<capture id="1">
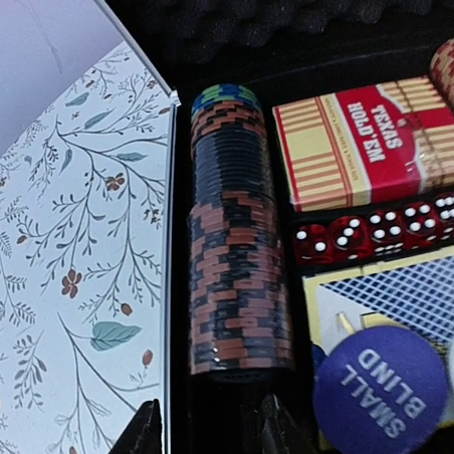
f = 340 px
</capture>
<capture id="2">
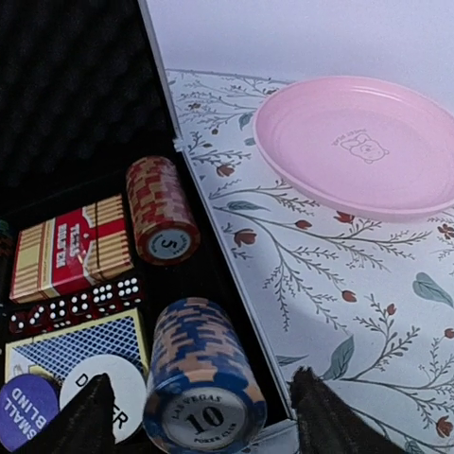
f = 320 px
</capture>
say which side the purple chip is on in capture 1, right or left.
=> Right
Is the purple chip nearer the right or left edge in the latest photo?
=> Left
